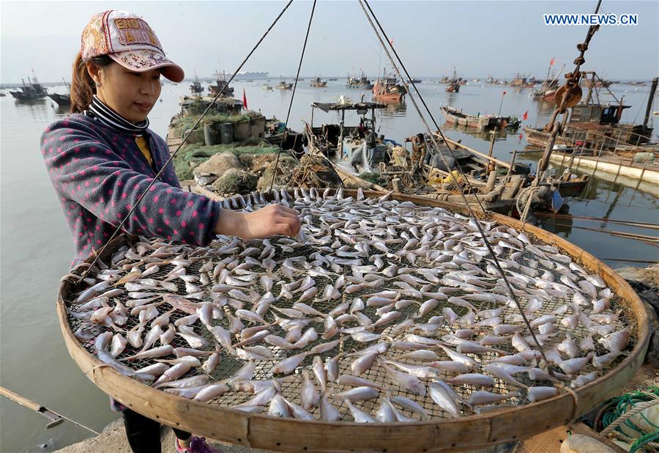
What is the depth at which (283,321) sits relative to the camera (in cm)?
178

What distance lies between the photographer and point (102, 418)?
16.8ft

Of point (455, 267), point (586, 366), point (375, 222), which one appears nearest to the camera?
point (586, 366)

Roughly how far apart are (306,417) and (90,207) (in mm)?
1535

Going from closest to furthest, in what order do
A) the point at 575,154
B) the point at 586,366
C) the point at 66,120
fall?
1. the point at 586,366
2. the point at 66,120
3. the point at 575,154

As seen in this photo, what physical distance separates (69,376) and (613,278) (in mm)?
7688

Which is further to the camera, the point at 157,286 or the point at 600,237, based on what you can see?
the point at 600,237

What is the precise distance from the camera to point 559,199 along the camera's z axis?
12.1 metres

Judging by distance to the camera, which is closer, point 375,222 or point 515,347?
point 515,347

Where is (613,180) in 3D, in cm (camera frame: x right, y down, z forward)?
(1695, -273, 2023)

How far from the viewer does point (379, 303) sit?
202 cm

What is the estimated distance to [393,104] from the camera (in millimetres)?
58094

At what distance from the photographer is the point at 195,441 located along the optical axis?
2.64 m

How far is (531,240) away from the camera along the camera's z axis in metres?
2.91

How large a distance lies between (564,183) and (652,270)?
800 centimetres

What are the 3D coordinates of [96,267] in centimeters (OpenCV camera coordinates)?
(-148, 26, 215)

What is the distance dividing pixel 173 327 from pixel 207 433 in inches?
27.0

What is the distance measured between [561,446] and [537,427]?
5.78 feet

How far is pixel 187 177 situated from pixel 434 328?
1257 cm

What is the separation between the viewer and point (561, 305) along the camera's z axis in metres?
2.07

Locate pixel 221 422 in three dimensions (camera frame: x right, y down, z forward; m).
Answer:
(-0.37, 0.67, 1.17)

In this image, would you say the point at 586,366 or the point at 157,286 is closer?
the point at 586,366

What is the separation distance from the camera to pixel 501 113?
55.4 metres
